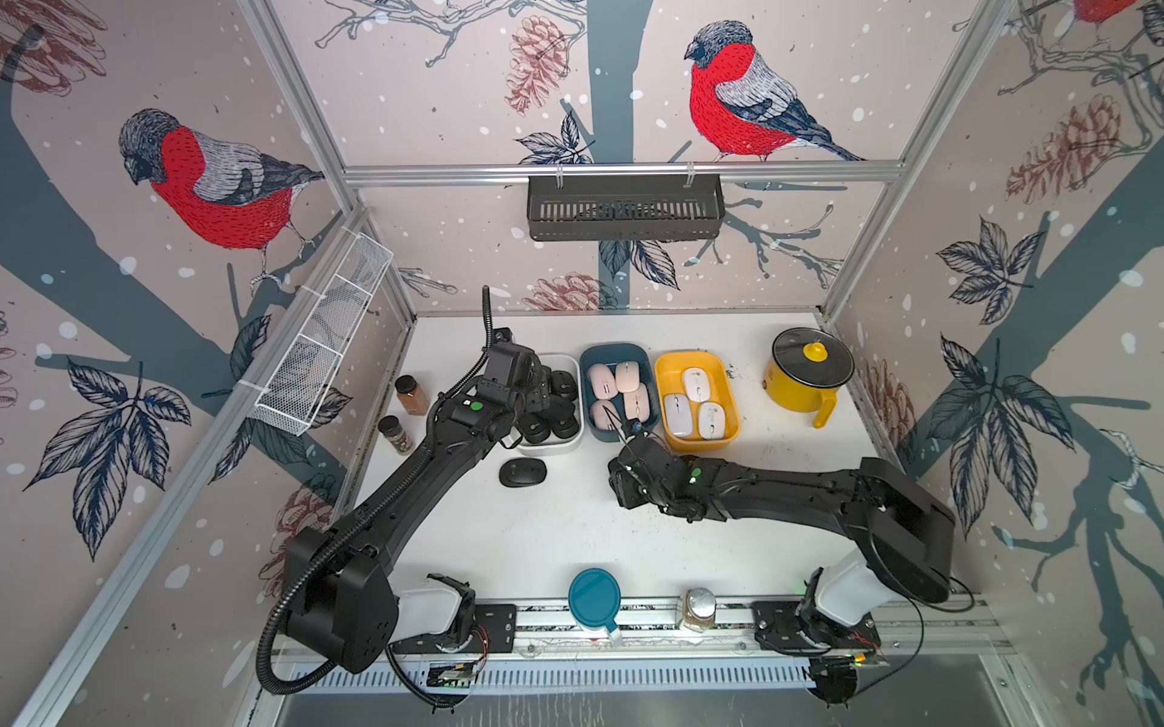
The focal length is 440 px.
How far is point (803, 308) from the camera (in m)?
1.274
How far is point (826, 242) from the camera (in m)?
1.099
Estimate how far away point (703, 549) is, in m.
0.836
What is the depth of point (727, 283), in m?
1.215
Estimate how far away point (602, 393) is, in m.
1.033
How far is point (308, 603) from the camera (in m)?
0.425
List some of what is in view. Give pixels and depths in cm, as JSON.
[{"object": "black mouse", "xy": [564, 424], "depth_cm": 97.2}, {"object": "black hanging wire basket", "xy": [604, 208], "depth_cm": 106.9}, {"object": "black mouse", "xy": [514, 472], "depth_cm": 90.4}, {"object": "white wire mesh shelf", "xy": [291, 399], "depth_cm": 73.3}, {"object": "teal round lid container", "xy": [595, 594], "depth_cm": 71.5}, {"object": "brown spice bottle", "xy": [415, 398], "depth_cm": 97.8}]
